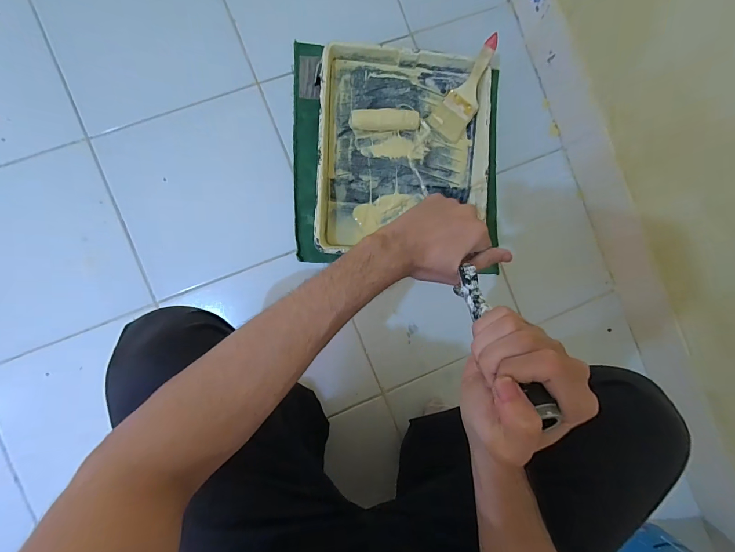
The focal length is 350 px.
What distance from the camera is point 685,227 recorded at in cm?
53.2

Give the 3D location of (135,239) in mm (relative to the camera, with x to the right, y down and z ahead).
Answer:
(-391, -62, 591)

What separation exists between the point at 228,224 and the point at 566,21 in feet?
2.20

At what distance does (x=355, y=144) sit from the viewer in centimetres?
60.4

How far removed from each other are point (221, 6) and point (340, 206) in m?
0.40

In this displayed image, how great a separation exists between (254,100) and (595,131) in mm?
599

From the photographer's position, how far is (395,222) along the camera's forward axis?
346mm

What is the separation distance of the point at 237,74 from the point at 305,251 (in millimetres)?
329

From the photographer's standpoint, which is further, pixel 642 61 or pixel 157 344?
pixel 642 61

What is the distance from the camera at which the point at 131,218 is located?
58.8 centimetres

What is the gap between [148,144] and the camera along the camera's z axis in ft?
1.92

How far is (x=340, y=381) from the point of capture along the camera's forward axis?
0.63 metres

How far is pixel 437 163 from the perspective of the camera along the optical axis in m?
0.62

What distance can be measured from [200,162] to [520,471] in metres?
0.65

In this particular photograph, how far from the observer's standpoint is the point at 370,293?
1.026 feet

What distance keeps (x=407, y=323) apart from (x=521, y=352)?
0.42 meters

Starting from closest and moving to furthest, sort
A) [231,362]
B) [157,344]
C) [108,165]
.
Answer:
[231,362] → [157,344] → [108,165]

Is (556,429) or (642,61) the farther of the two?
(642,61)

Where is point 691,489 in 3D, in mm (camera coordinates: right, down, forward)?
(658, 432, 711)

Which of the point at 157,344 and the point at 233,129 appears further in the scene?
the point at 233,129

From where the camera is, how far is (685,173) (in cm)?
52.1

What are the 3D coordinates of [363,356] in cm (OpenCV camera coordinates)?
(-0.8, 14.6, 63.6)

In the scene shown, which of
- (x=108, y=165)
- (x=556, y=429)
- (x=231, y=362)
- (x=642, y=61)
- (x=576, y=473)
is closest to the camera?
(x=556, y=429)
